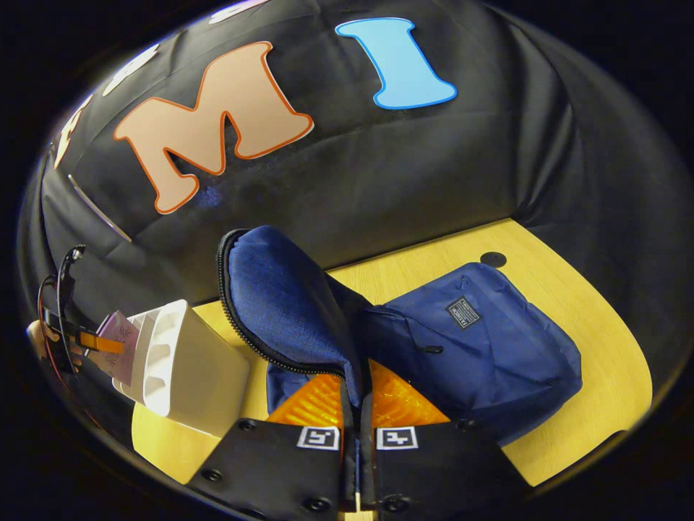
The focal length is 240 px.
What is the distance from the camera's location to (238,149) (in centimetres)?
32.1

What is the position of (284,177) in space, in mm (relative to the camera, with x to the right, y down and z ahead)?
(-111, -164, 372)

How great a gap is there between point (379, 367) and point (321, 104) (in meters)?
0.39

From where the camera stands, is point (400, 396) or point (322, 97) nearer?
point (400, 396)

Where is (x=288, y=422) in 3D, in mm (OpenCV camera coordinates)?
(-25, 74, 70)

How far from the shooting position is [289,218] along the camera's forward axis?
433 mm

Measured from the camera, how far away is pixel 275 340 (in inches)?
4.04

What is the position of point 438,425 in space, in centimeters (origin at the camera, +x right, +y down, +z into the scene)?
(3.2, 6.8, 5.9)

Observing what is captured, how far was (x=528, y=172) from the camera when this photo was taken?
34.1 cm

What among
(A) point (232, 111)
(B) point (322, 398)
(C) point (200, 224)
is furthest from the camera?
(C) point (200, 224)

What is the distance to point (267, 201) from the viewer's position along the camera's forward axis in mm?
402

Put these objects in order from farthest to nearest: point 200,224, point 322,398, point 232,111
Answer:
point 200,224 > point 232,111 > point 322,398

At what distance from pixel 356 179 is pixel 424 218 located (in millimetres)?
165

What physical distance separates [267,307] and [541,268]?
1.321ft

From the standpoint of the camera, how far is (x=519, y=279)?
291mm

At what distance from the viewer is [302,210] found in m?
0.42

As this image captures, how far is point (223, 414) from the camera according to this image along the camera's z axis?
0.794ft

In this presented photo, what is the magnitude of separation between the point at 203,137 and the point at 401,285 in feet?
1.57

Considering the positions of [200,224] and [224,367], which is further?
[200,224]

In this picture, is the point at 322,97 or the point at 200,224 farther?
the point at 200,224

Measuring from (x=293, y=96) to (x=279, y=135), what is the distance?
81 mm

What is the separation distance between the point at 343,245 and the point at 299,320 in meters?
0.39

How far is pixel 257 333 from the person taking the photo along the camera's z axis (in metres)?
0.10
